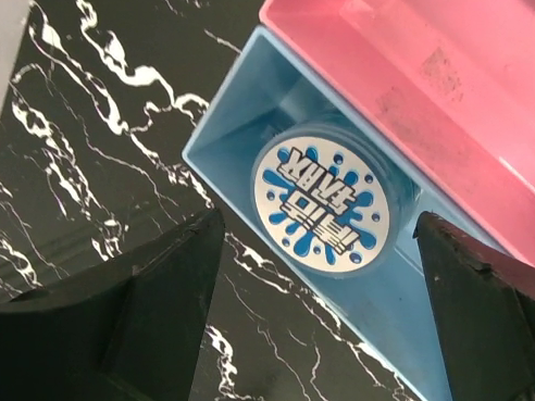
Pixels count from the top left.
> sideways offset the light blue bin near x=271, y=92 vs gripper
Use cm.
Left 2.6 centimetres
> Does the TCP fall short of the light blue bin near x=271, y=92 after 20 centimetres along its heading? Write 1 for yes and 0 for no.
0
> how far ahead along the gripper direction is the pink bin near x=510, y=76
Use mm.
71 millimetres
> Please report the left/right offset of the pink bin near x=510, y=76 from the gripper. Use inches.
Right 3.3 inches
